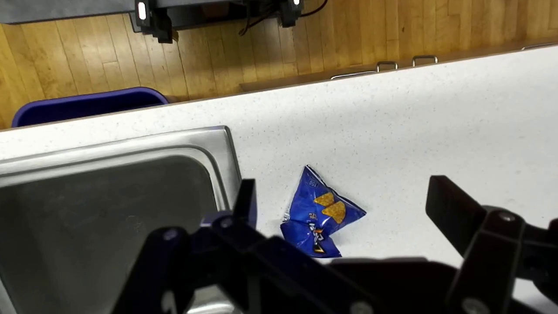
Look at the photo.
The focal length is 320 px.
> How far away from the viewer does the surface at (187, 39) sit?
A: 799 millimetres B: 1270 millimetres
B
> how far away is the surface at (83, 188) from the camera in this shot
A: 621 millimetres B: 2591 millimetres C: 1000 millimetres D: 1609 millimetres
A
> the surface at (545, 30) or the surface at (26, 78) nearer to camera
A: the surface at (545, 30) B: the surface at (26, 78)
B
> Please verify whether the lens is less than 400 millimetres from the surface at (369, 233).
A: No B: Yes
A
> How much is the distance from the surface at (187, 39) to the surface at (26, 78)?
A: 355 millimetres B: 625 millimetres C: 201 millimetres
B
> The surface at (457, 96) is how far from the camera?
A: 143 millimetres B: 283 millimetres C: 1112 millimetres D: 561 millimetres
D
